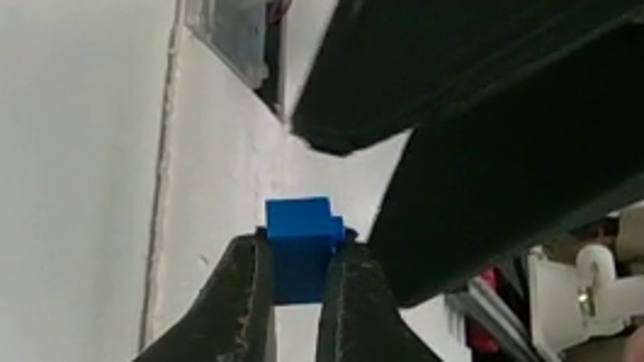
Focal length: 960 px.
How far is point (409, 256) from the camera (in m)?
0.18
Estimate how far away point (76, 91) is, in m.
0.43
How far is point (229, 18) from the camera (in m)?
0.57
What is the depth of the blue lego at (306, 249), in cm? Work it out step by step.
Physical size ≈ 1.5 cm
Edge pixels: (304, 201), (310, 303)
Size in pixels = sqrt((310 - 304)^2 + (303 - 201)^2) = 102 px
Depth = focal length * physical size / size in pixels = 960 * 1.5 / 102 = 14.1 cm
